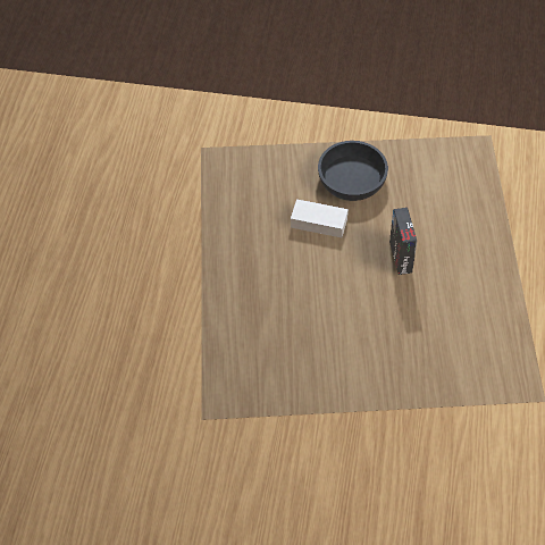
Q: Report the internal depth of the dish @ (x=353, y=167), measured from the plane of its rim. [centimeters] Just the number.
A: 1.7
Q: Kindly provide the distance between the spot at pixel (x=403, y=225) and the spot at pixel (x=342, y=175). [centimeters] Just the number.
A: 13.4
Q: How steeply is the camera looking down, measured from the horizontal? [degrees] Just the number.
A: 56
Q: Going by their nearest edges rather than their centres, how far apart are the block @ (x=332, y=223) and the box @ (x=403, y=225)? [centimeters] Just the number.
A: 5.0
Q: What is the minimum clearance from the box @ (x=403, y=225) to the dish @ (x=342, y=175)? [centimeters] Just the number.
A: 5.4
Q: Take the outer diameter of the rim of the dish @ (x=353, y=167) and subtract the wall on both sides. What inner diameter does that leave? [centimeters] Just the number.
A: 7.1
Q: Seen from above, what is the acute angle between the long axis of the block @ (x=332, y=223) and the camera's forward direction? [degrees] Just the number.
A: 73
